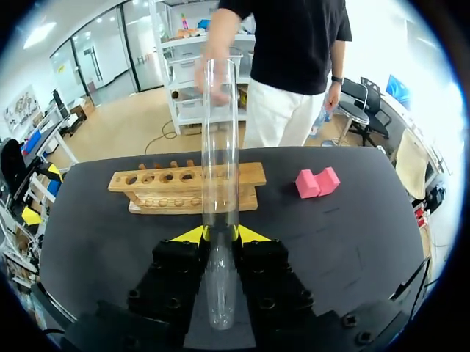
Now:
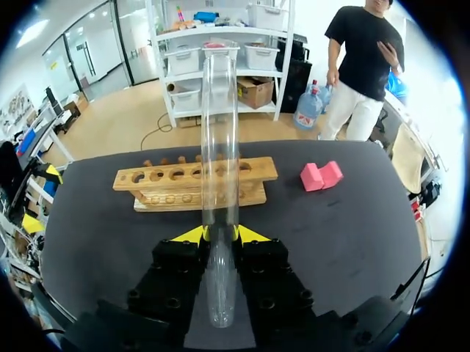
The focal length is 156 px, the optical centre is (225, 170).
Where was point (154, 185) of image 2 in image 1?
[145, 187]
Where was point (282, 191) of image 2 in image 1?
[275, 198]
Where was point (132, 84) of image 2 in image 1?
[138, 91]
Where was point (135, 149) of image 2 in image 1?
[137, 154]
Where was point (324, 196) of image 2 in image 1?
[320, 203]
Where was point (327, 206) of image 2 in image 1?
[322, 213]
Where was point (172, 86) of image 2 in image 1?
[176, 93]
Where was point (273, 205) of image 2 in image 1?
[266, 212]
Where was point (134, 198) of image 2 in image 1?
[129, 200]
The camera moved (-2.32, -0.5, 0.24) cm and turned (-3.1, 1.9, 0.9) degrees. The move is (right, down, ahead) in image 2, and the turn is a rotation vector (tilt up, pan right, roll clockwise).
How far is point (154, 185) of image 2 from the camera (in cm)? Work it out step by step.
In image 1: (145, 187)
Lens distortion: too large to triangulate
Depth ~ 19.3 cm
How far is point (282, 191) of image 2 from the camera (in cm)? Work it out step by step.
In image 1: (275, 198)
Lens distortion: small
With the camera's turn undone = (275, 198) rotated by (3.1, -1.9, -0.9) degrees = (269, 188)
Parallax in x = 269 - 282 = -13 px
Pixels from centre = 269 - 225 = 44 px
Depth = (focal length * move right - pixels from centre * move ahead) / parallax = (156 * (-2.32) - 44 * 0.24) / (-13) = (-361.92 - 10.56) / (-13) = -372.48 / (-13) = 28.7 cm
